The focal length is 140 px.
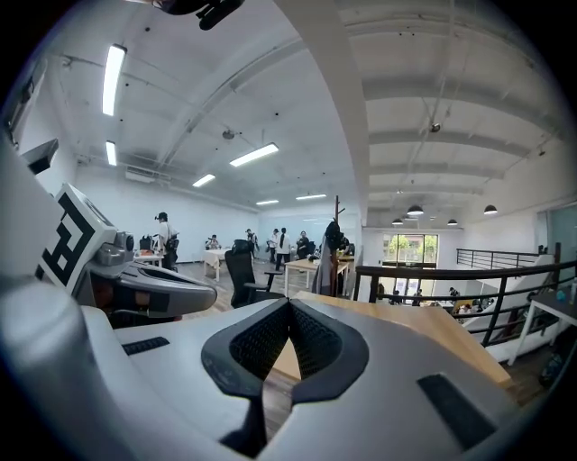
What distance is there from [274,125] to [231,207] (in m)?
4.155

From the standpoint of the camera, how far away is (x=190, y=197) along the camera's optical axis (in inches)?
171.41

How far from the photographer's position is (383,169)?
361.6 cm

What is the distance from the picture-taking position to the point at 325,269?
1374mm

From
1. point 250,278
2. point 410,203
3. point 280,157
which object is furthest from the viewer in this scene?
point 410,203

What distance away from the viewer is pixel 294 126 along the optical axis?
2466 millimetres

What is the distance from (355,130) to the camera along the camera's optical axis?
90.3 cm

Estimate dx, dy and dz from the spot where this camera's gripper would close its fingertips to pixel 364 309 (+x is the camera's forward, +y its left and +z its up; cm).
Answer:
(69.8, -52.8, -49.5)

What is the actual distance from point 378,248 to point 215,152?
25.518ft

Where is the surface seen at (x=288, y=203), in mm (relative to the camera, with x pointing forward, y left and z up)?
(6046, 58, 1270)

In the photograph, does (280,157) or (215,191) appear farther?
(215,191)

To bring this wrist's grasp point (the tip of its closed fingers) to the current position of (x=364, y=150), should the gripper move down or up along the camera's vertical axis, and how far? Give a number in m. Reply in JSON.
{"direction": "up", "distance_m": 0.864}

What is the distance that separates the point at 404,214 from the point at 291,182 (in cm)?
551.5

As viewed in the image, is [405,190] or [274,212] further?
[274,212]

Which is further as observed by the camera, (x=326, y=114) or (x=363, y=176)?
(x=326, y=114)

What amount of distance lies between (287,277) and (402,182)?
17.149ft

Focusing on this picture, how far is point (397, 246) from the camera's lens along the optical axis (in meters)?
5.820

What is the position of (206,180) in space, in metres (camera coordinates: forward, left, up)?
(3.343, 2.342, 1.426)

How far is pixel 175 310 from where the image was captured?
0.096 metres

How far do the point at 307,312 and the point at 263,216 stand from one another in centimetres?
643.9

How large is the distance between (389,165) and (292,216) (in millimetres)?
4172

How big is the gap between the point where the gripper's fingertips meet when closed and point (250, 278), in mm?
1622

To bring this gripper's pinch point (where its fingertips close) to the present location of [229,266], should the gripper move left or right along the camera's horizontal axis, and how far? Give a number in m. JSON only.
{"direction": "left", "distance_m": 0.603}

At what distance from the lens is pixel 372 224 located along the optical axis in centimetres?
622.0

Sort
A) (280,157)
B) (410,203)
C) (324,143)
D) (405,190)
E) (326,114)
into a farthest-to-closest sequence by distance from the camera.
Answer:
(410,203)
(405,190)
(280,157)
(324,143)
(326,114)

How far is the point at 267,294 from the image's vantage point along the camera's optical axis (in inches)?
62.25

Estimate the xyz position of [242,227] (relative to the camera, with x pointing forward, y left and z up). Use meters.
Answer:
(6.075, 2.183, 0.174)
